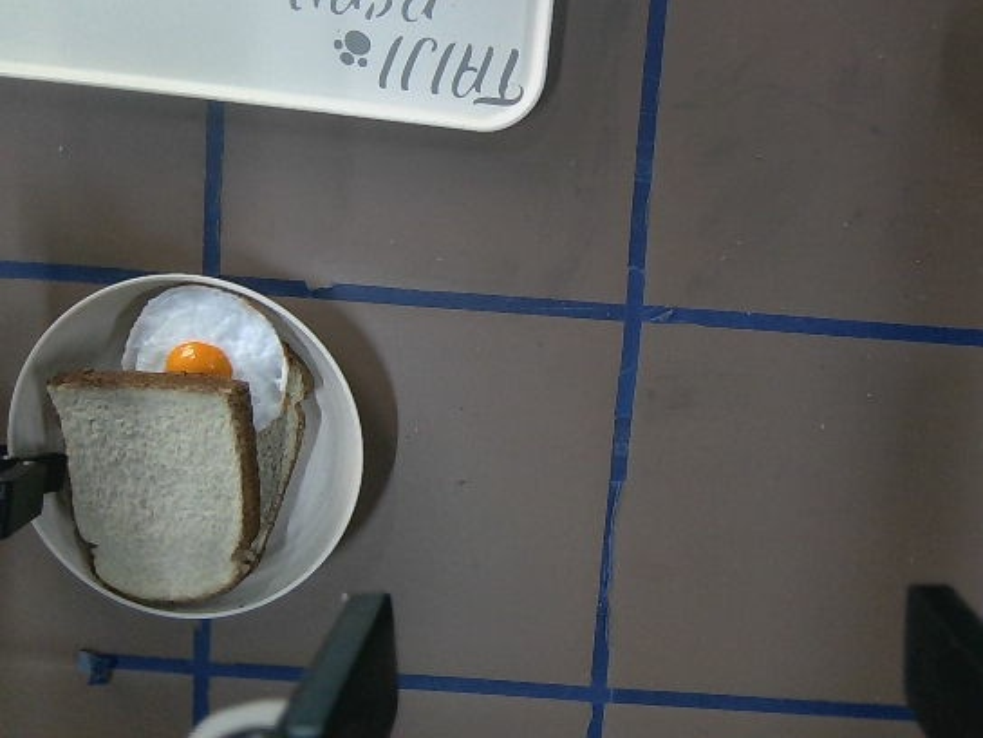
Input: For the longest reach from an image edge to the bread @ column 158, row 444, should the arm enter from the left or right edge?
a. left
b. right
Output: b. right
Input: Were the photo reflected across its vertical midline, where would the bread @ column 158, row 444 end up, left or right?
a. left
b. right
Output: b. right
